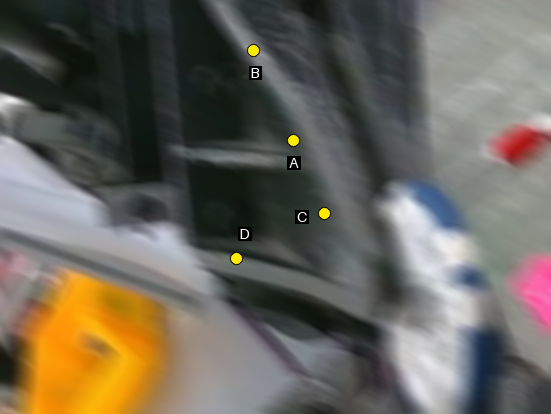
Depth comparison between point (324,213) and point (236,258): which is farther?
Point (236,258).
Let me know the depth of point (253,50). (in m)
0.182 m.
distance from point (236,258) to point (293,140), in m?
0.033 m.
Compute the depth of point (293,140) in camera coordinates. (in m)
0.185 m.
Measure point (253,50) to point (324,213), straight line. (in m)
0.035 m.
